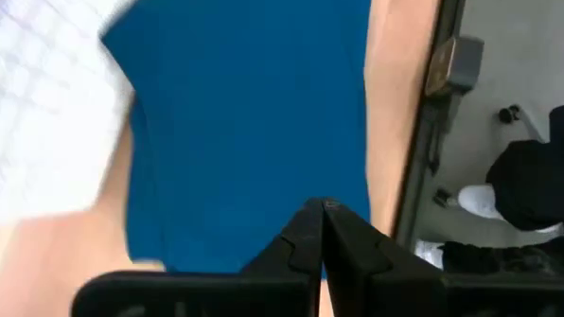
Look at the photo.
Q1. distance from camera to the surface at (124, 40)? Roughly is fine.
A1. 28cm

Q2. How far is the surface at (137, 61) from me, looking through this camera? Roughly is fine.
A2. 29cm

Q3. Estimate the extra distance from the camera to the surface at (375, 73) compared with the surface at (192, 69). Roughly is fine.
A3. 6cm

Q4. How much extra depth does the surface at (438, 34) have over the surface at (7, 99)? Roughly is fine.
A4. 13cm

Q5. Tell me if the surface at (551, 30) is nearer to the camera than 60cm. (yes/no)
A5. no

